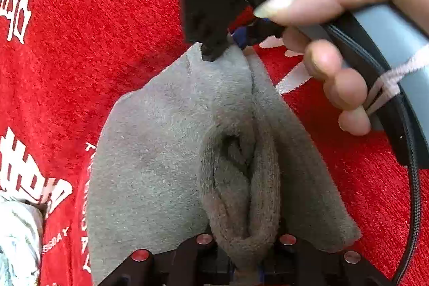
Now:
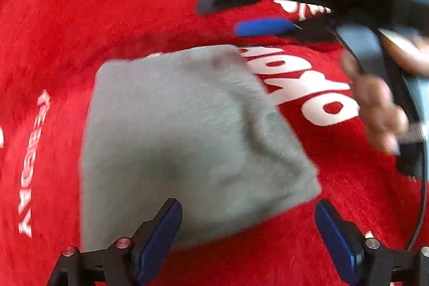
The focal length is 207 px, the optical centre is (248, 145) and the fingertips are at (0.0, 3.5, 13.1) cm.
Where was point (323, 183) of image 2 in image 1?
[375, 209]
